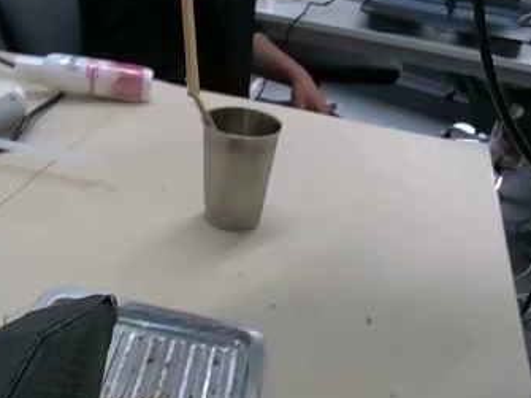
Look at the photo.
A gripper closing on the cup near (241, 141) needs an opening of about 4.9cm.
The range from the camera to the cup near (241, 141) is 45.6cm.
